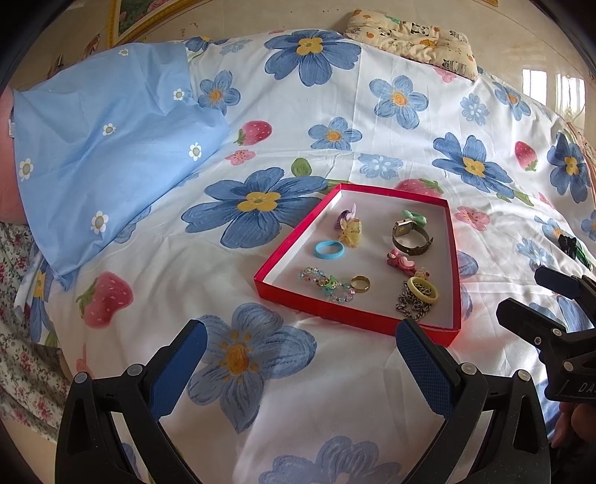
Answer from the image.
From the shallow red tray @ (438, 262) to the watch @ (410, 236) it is 6.7 cm.
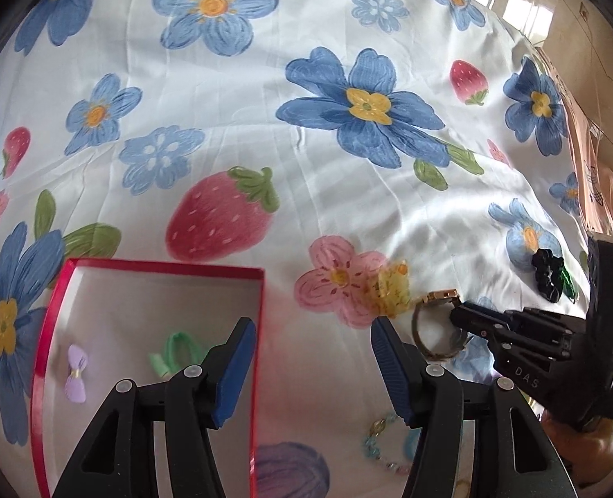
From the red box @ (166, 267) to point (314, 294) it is 11.7 cm.
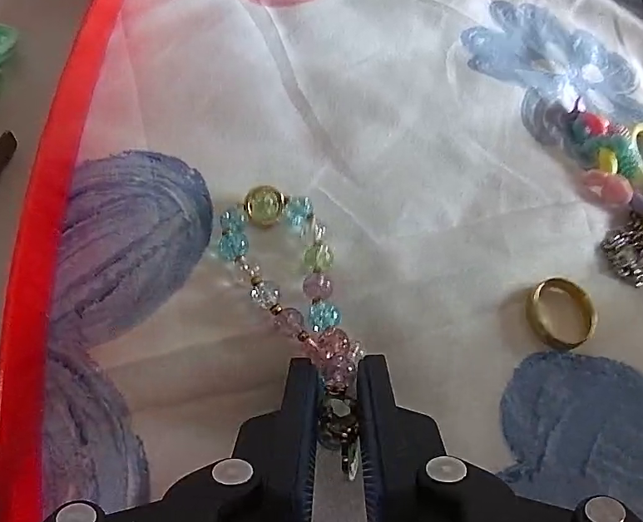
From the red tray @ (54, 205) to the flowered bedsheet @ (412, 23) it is 16.7 cm.
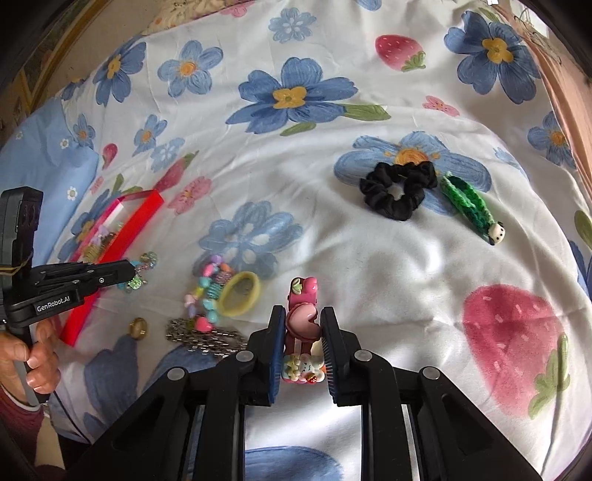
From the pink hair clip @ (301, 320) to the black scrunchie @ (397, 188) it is 14.9 cm.
